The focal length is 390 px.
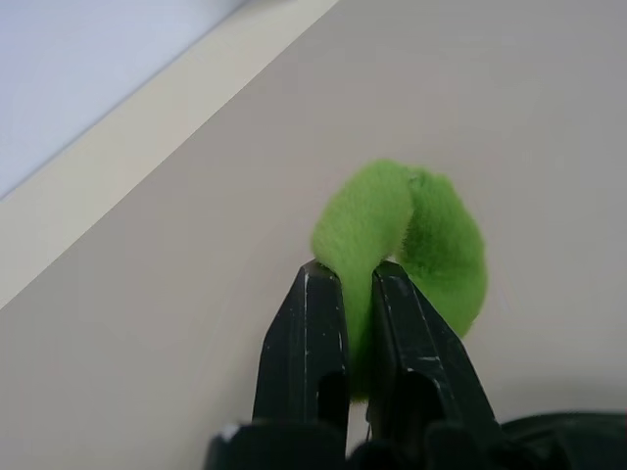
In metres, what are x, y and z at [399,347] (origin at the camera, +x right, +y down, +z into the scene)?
(0.015, 0.019, 0.066)

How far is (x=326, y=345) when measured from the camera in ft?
0.21

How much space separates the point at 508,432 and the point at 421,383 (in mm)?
80

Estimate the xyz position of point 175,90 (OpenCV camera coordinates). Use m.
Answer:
(-0.143, -0.153, 0.401)

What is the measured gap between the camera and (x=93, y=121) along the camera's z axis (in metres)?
0.40

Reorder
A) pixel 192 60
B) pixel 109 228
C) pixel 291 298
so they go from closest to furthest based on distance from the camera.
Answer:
pixel 291 298 < pixel 109 228 < pixel 192 60

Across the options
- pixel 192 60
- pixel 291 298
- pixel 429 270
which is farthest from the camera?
pixel 192 60

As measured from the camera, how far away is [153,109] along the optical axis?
0.39 m

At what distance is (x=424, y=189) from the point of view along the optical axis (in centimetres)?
9.5

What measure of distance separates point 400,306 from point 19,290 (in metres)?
0.30

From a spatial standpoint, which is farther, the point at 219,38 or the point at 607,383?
the point at 219,38

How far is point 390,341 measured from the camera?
0.221 ft

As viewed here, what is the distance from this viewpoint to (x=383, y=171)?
9.5cm

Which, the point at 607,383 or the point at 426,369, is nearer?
the point at 426,369

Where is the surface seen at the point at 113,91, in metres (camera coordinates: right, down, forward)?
(-0.211, -0.153, 0.403)

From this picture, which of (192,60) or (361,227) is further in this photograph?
(192,60)

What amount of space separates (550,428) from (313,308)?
97 mm

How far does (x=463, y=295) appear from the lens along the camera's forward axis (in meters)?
0.10

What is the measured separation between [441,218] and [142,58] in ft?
1.42

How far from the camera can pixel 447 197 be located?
9.6cm

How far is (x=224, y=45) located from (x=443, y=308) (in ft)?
1.39

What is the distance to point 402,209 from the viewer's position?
9.4 centimetres
